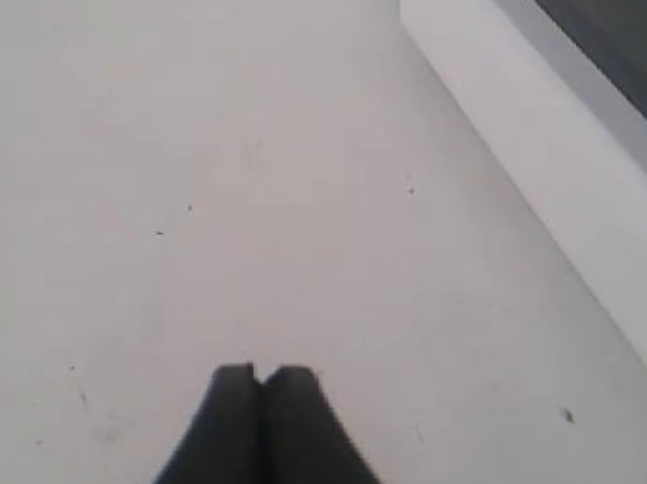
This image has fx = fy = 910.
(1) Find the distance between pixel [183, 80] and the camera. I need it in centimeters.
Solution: 35.5
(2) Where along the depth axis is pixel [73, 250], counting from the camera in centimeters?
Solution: 29.0
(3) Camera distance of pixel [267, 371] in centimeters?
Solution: 25.4
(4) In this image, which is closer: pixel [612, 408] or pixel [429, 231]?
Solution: pixel [612, 408]
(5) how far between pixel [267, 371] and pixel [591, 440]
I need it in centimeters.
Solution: 8.4
